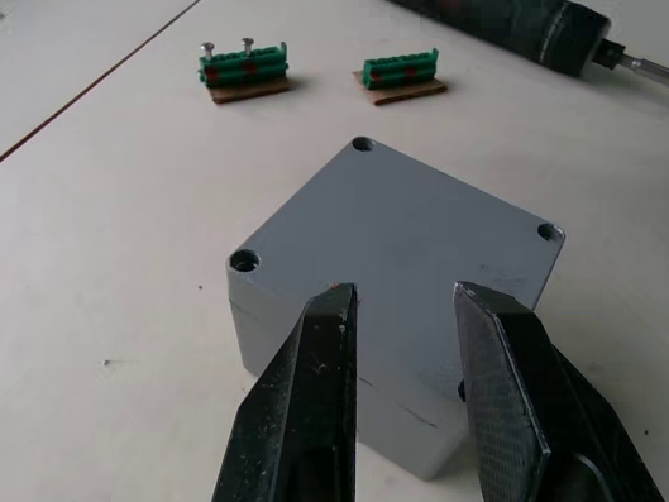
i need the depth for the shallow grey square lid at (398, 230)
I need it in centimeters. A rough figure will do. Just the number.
15
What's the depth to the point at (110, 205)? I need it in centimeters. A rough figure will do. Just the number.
22
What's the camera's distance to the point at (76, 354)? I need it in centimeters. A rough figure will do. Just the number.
17
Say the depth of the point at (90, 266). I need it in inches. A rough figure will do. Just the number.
8
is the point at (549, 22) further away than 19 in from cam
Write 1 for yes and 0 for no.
0
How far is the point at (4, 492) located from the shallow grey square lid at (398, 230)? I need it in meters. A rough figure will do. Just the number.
0.14
